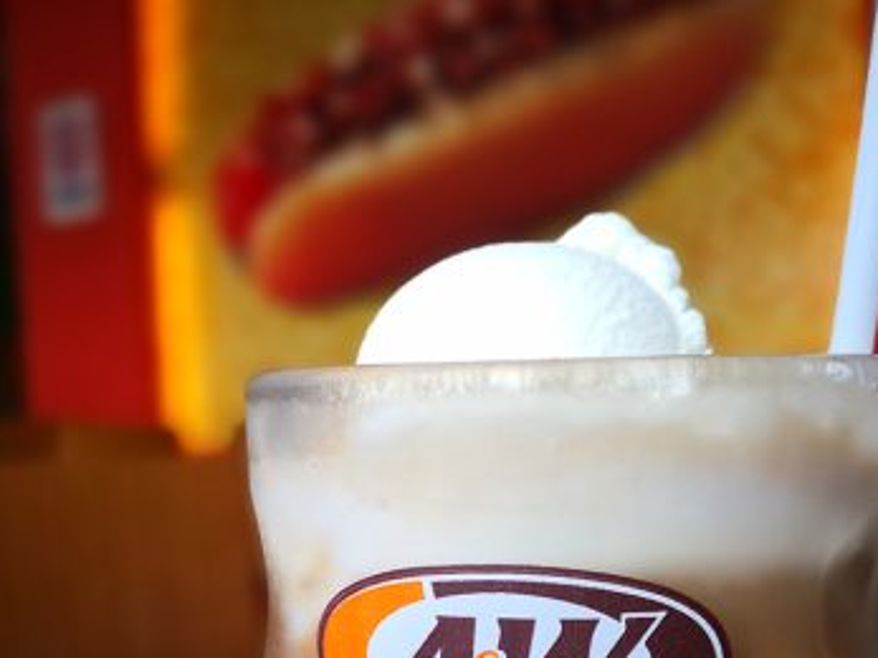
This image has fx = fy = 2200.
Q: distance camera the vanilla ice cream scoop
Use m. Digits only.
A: 0.314
